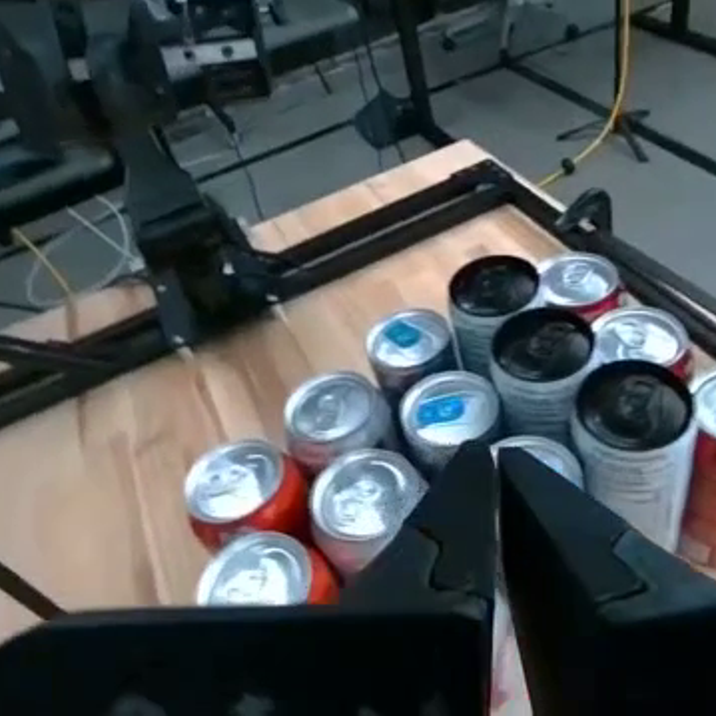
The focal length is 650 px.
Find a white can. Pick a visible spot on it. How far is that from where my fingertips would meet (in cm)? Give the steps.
Where the fingertips would meet: at (509, 468), depth: about 10.9 cm
White can: at (637, 409), depth: about 29.5 cm
Forward = object depth - fingertip depth = 29.5 - 10.9 = 18.6 cm
Right of the fingertips: about 7.7 cm
Down from the fingertips: about 0.5 cm
Straight-line distance = sqrt(forward^2 + right^2 + down^2) = sqrt(18.6^2 + 7.7^2 + 0.5^2) = 20.1 cm
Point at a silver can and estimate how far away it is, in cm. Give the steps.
Pixel: (369, 487)
Edge pixels: (317, 546), (403, 460)
Apparent size = sqrt((403 - 317)^2 + (546 - 460)^2) = 122 px
Physical size: about 6.0 cm
Depth = focal length * physical size / apparent size = 650 * 6.0 / 122 = 32.0 cm
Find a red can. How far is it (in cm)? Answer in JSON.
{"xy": [579, 286], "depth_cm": 41.3}
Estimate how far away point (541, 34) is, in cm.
344.3
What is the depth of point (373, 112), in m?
2.935
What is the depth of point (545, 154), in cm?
258.4
